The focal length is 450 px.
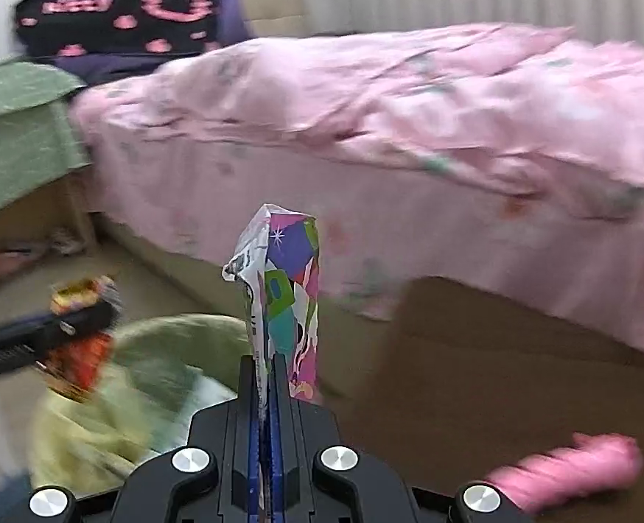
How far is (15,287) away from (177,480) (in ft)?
6.17

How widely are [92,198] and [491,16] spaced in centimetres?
211.3

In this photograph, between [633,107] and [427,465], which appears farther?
[633,107]

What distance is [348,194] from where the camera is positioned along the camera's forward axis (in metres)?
0.69

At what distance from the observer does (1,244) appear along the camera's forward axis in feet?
5.33

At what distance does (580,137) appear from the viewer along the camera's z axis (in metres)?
0.41

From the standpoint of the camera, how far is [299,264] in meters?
0.13

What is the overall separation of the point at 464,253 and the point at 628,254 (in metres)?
0.22

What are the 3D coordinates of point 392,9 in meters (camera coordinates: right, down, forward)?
(0.455, -1.467, 2.381)

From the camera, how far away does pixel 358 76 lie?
2.292 ft

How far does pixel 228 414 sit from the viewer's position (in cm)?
9.7

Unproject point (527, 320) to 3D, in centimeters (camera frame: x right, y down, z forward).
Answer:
(20.7, 5.8, 42.3)

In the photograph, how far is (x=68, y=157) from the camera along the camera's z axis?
4.645ft

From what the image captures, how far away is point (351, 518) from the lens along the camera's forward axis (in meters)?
0.07

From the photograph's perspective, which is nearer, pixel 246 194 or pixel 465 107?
pixel 465 107

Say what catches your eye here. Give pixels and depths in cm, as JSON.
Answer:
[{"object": "pink quilt", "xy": [407, 115], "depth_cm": 61.9}, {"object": "pink roll", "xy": [569, 468], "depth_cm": 25.4}, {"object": "green bag", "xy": [141, 387], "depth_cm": 45.7}, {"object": "brown counter", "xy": [591, 373], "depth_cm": 35.6}]

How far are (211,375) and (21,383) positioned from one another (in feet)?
3.16

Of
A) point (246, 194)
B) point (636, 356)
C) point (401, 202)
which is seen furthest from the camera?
point (246, 194)
